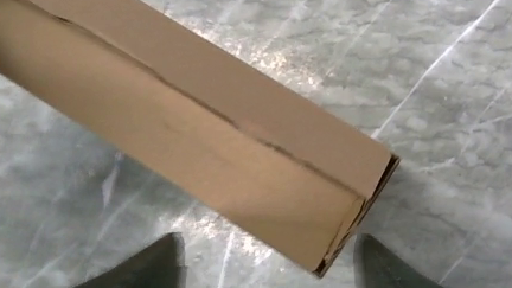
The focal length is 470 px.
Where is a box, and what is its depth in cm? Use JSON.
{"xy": [269, 160], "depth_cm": 16.5}
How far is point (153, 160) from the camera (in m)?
0.175
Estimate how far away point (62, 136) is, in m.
0.280
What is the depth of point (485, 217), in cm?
23.6
